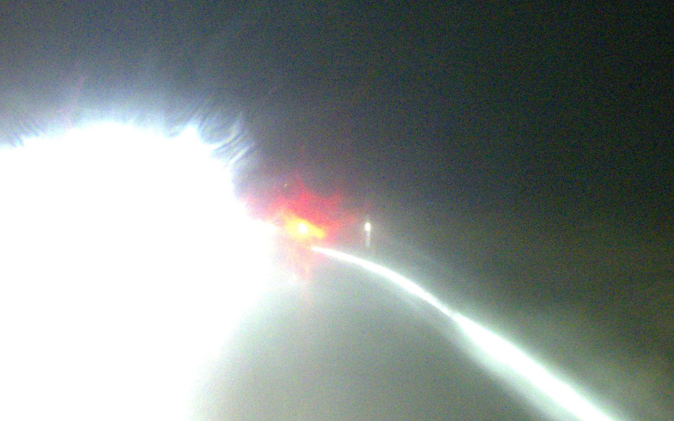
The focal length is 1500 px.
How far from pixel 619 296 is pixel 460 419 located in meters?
10.2

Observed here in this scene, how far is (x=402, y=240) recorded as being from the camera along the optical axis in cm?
3943

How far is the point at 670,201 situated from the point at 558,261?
3.49 metres

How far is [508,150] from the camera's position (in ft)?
140

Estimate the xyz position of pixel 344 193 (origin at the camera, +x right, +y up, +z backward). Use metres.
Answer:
(0.12, 0.28, -25.27)

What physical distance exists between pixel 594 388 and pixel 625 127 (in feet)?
68.4

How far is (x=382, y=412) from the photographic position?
36.5ft

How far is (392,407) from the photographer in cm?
1130

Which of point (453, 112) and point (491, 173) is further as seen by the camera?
point (453, 112)

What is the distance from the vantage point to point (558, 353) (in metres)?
13.0

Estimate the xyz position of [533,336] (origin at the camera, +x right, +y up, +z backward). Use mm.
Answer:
(1846, -1182, -14133)

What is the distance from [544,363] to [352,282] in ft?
38.1

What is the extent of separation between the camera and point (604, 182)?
107 ft

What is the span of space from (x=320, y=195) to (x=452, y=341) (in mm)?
9147

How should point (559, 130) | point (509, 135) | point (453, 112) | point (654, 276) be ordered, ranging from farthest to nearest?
point (453, 112) > point (509, 135) > point (559, 130) > point (654, 276)

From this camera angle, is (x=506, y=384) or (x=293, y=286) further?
(x=293, y=286)

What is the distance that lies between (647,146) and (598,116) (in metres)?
1.98

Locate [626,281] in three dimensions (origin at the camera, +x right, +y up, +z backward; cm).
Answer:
(457, -112, -2378)

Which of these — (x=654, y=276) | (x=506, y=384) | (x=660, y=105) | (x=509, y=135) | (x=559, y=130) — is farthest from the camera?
(x=509, y=135)

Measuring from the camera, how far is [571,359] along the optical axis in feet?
40.9

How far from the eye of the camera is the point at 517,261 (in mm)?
28015

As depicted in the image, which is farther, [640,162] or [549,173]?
[549,173]

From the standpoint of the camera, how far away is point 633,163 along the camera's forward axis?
3271 centimetres
